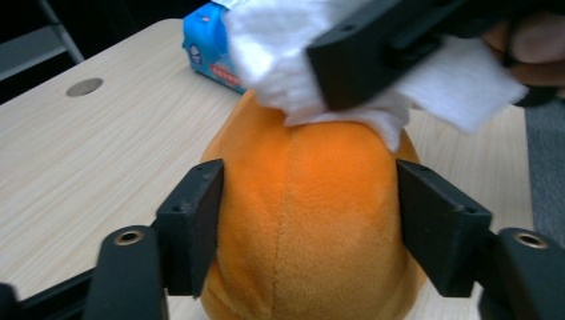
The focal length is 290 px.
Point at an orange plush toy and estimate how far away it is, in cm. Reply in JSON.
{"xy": [315, 262], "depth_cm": 7.4}
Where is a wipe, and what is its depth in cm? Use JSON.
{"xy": [460, 86], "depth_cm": 9.0}
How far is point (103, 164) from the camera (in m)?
0.279
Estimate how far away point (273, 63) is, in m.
0.083
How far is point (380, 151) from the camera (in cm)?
8.7
